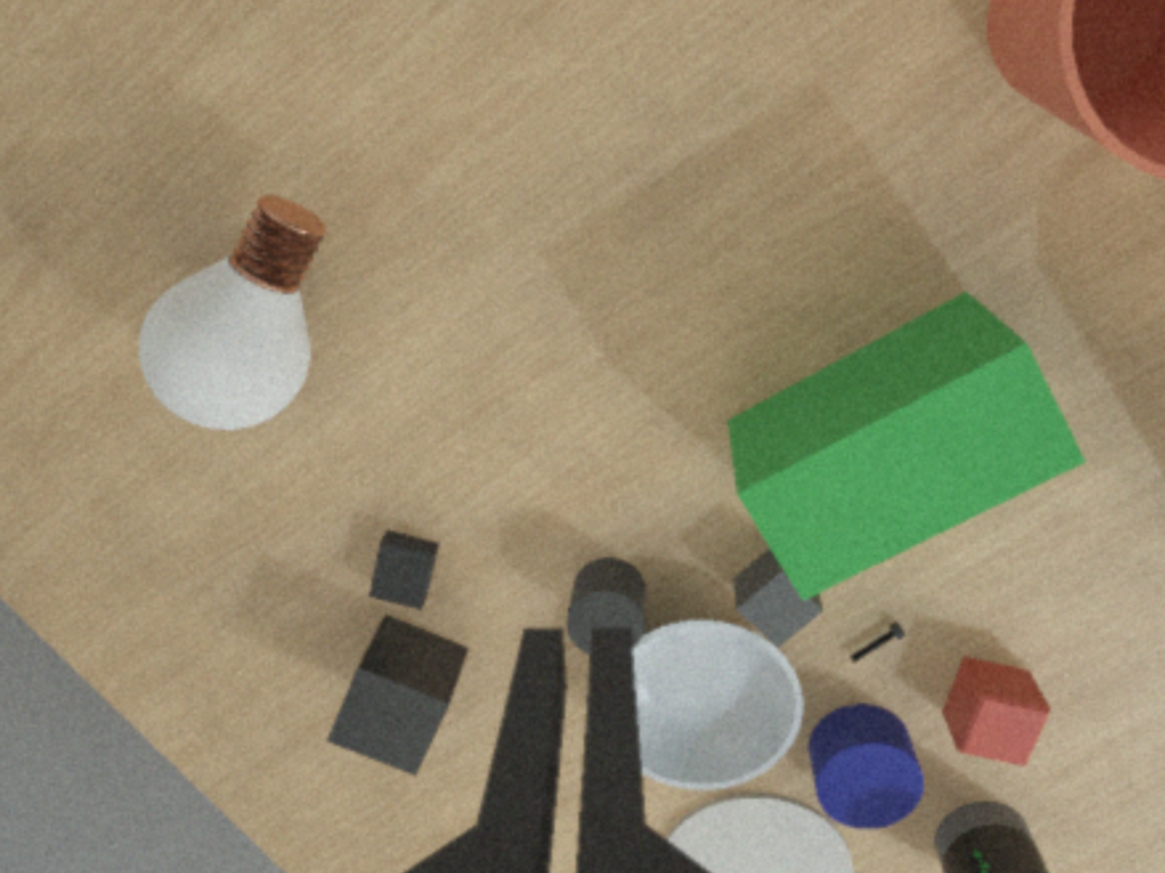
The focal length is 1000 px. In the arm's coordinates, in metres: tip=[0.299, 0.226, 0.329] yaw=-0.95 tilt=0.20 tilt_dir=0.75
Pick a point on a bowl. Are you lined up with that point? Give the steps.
Bowl: pixel (712, 704)
Where the gripper would land: (642, 258)
Error right in the image ≈ 0.031 m
Error up in the image ≈ -0.201 m
Image right, in the arm's axes = (cos(yaw), sin(yaw)) = (cos(-0.95), sin(-0.95)) = (0.582, -0.813)
Image up, in the arm's axes = (-sin(yaw), cos(yaw)) = (0.813, 0.582)
Move = error right × image right + error up × image up = 0.031 × (0.582, -0.813) + (-0.201) × (0.813, 0.582) = (-0.145, -0.142) m
New position = tip + move = (0.299, 0.226) + (-0.145, -0.142) = (0.154, 0.084) m
Length of the move = √((-0.145)² + (-0.142)²) = 0.203 m
Lined up (within 0.02 m)? 0.203 ≥ 0.02, so no
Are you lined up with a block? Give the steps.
Block: pixel (898, 444)
Where the gripper would land: (642, 258)
Error right in the image ≈ 0.087 m
Error up in the image ≈ -0.047 m
Image right, in the arm's axes = (cos(yaw), sin(yaw)) = (cos(-0.95), sin(-0.95)) = (0.582, -0.813)
Image up, in the arm's axes = (-sin(yaw), cos(yaw)) = (0.813, 0.582)
Move = error right × image right + error up × image up = 0.087 × (0.582, -0.813) + (-0.047) × (0.813, 0.582) = (0.012, -0.098) m
New position = tip + move = (0.299, 0.226) + (0.012, -0.098) = (0.311, 0.128) m
Length of the move = √(0.012² + (-0.098)²) = 0.099 m
Lined up (within 0.02 m)? 0.099 ≥ 0.02, so no
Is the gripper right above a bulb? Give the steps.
Bulb: pixel (237, 325)
Where the gripper would land: (642, 258)
Error right in the image ≈ -0.139 m
Error up in the image ≈ -0.012 m
Image right, in the arm's axes = (cos(yaw), sin(yaw)) = (cos(-0.95), sin(-0.95)) = (0.582, -0.813)
Image up, in the arm's axes = (-sin(yaw), cos(yaw)) = (0.813, 0.582)
Move = error right × image right + error up × image up = -0.139 × (0.582, -0.813) + (-0.012) × (0.813, 0.582) = (-0.091, 0.106) m
New position = tip + move = (0.299, 0.226) + (-0.091, 0.106) = (0.208, 0.332) m
Length of the move = √((-0.091)² + 0.106²) = 0.140 m
Lined up (within 0.02 m)? 0.140 ≥ 0.02, so no
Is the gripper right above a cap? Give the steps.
Cap: pixel (606, 601)
Where the gripper would land: (642, 258)
Error right in the image ≈ -0.014 m
Error up in the image ≈ -0.134 m
Image right, in the arm's axes = (cos(yaw), sin(yaw)) = (cos(-0.95), sin(-0.95)) = (0.582, -0.813)
Image up, in the arm's axes = (-sin(yaw), cos(yaw)) = (0.813, 0.582)
Move = error right × image right + error up × image up = -0.014 × (0.582, -0.813) + (-0.134) × (0.813, 0.582) = (-0.117, -0.067) m
New position = tip + move = (0.299, 0.226) + (-0.117, -0.067) = (0.182, 0.159) m
Length of the move = √((-0.117)² + (-0.067)²) = 0.135 m
Lined up (within 0.02 m)? 0.135 ≥ 0.02, so no
